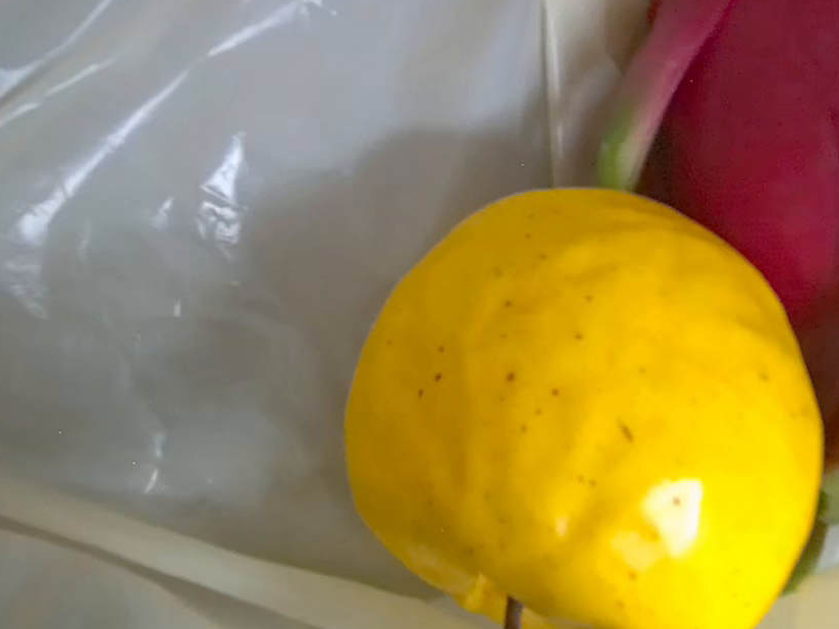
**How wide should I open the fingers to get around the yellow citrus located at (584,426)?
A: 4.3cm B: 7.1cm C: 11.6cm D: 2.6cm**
B

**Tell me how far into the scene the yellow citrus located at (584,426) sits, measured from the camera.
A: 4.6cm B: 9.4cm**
B

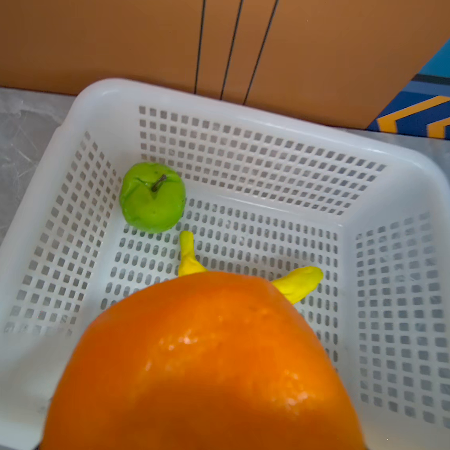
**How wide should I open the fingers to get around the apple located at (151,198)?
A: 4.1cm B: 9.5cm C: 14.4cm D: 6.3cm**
D

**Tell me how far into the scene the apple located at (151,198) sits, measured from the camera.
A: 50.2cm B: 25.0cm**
B

